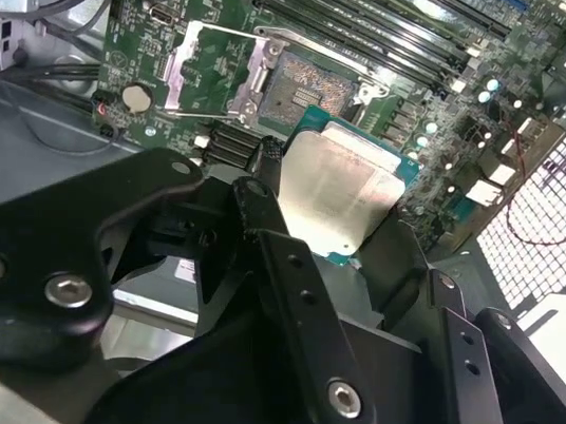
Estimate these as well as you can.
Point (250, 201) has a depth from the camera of 10 centimeters.
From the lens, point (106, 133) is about 32 centimeters away.
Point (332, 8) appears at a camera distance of 27 centimeters.
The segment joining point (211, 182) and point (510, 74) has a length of 26 centimeters.
